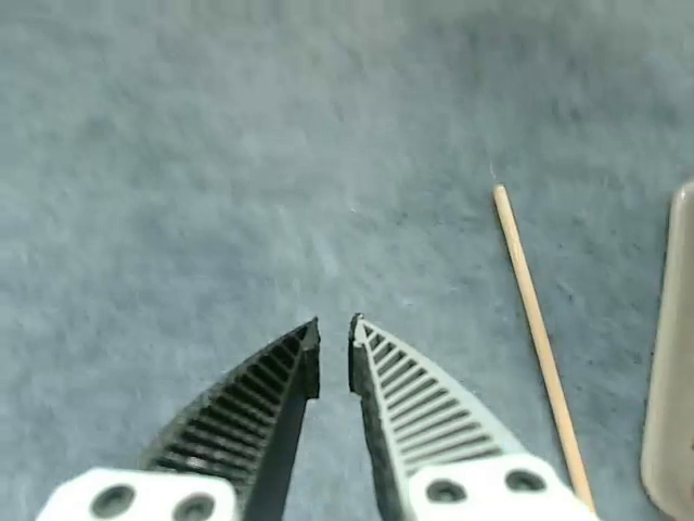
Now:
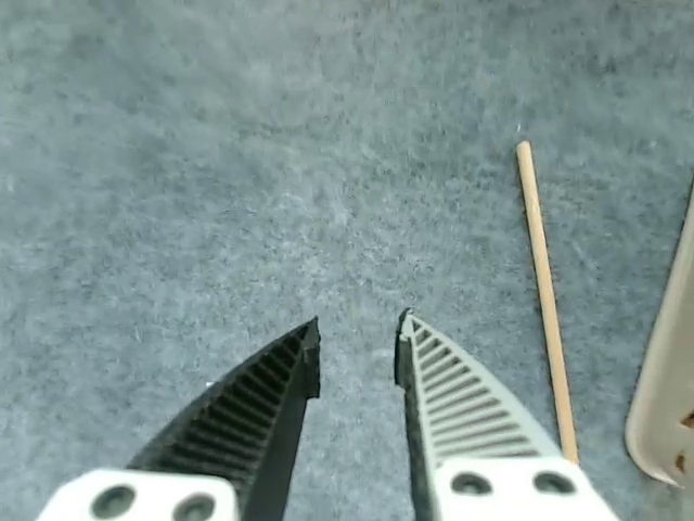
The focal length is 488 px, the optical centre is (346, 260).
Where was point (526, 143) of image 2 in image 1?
[502, 188]
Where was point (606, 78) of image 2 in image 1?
[570, 127]
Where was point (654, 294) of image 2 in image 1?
[648, 326]
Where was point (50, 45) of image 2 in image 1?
[67, 132]
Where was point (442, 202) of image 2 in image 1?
[427, 247]
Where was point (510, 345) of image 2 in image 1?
[507, 383]
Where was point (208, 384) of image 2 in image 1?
hidden
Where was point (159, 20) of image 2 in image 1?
[165, 106]
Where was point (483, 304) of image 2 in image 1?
[475, 342]
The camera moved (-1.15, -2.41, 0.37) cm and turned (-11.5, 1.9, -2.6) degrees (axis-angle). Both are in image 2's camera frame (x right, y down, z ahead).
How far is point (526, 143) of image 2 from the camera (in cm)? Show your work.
In image 1: (502, 188)
Lens distortion: small
With the camera's turn undone = (502, 188) rotated by (11.5, -1.9, 2.6) degrees = (497, 92)
Parallax in y = 92 - 143 = -51 px
Pixels from centre = 92 - 260 = -168 px
Depth = (focal length · move down - pixels from centre · move ahead) / parallax = (488 · (-2.41) - (-168) · 0.37) / (-51) = (-1176.08 - (-62.16)) / (-51) = -1113.92 / (-51) = 21.8 cm
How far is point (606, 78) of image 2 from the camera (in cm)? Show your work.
In image 1: (570, 127)
Lens distortion: small
With the camera's turn undone = (570, 127) rotated by (11.5, -1.9, 2.6) degrees = (575, 28)
Parallax in y = 28 - 78 = -50 px
Pixels from centre = 28 - 260 = -232 px
Depth = (focal length · move down - pixels from centre · move ahead) / parallax = (488 · (-2.41) - (-232) · 0.37) / (-50) = (-1176.08 - (-85.84)) / (-50) = -1090.24 / (-50) = 21.8 cm
